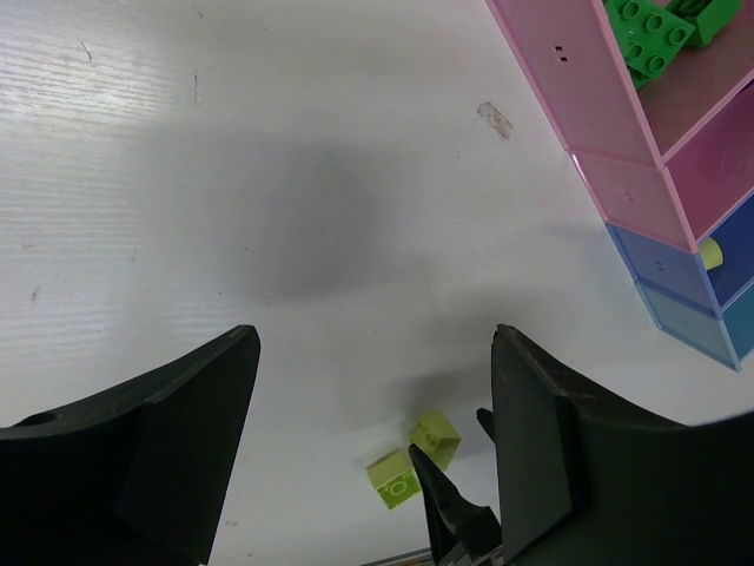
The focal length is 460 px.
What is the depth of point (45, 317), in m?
0.239
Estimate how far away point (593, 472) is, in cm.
6.3
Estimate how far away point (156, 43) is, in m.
0.210
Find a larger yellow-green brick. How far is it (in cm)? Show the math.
Position in the image: (394, 478)
Endpoints: (383, 459), (407, 498)
Size in pixels = √((407 − 383)² + (498 − 459)²) = 46 px
Real size ≈ 3.6 cm
Depth = focal length × real size / size in pixels = 460 × 3.6 / 46 = 36.0 cm
